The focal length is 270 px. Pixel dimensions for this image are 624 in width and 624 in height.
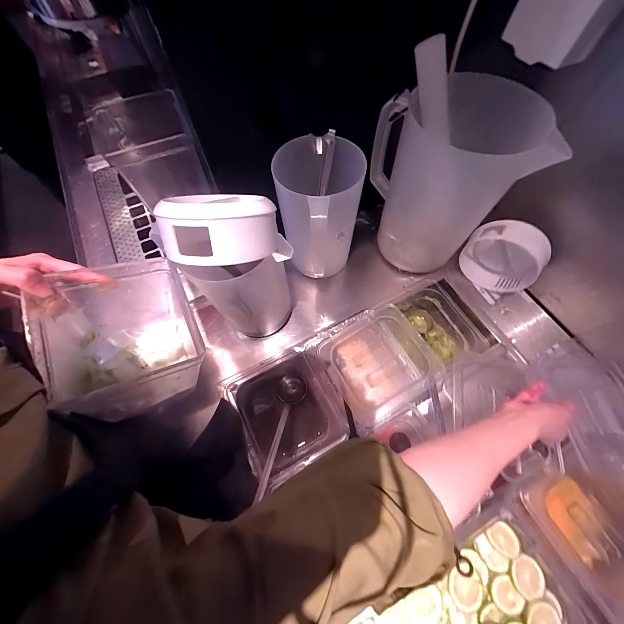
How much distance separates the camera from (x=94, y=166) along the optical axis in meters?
0.718

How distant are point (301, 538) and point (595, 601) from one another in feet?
1.526

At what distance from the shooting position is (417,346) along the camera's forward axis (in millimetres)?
474

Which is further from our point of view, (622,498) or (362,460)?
(622,498)

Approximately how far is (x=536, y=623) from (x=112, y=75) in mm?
1913

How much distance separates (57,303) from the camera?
0.311 metres

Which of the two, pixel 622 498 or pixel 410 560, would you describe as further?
pixel 622 498

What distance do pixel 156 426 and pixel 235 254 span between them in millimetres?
411

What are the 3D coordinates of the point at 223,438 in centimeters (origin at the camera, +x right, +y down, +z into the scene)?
(-14.1, 20.3, 42.9)

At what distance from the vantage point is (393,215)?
50.8 centimetres

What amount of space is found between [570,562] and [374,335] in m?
0.401

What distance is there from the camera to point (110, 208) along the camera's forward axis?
2.191 ft

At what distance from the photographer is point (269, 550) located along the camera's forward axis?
0.162 m

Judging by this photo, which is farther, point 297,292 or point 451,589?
point 297,292

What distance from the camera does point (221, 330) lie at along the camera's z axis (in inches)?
21.23

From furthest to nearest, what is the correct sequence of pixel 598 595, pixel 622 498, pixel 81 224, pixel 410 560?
1. pixel 81 224
2. pixel 622 498
3. pixel 598 595
4. pixel 410 560

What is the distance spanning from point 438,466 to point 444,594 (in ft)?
0.849

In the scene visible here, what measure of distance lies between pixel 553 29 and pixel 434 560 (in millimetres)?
554

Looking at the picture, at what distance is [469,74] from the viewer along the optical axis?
0.370 meters

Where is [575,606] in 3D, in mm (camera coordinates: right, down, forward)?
(348, 389, 354)

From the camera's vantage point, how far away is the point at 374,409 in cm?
43.7

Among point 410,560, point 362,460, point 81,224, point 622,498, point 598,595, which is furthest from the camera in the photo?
point 81,224

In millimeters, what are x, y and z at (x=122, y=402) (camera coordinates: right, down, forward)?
(-228, 109, 325)
